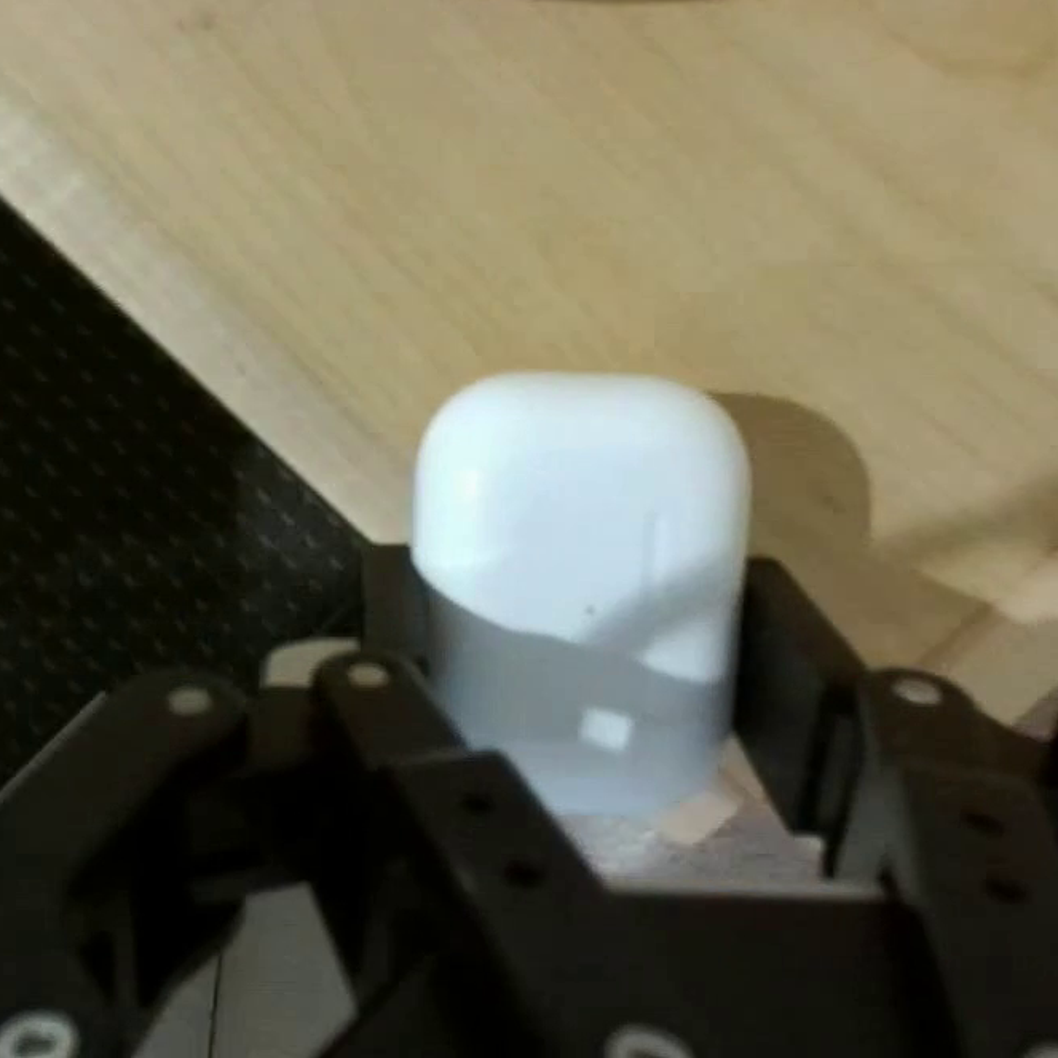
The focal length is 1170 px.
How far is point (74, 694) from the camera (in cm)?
101.7
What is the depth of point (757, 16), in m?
0.175
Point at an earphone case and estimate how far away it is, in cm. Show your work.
Location: (580, 501)
Endpoints: (421, 582), (739, 603)
Apparent size = sqrt((739 - 421)**2 + (603 - 582)**2) = 319 px
Real size ~ 4.1 cm
Distance from the camera = focal length * real size / apparent size = 1170 * 4.1 / 319 = 15.0 cm
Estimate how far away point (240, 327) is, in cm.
21.1
